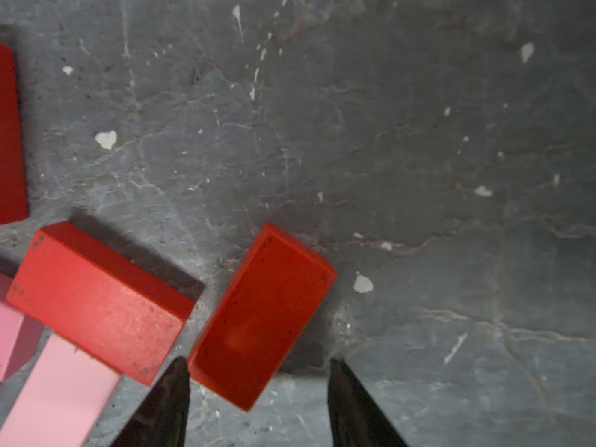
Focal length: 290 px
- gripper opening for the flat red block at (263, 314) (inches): 1.2
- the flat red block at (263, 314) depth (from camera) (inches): 4.0
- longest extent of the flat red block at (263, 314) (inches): 2.4
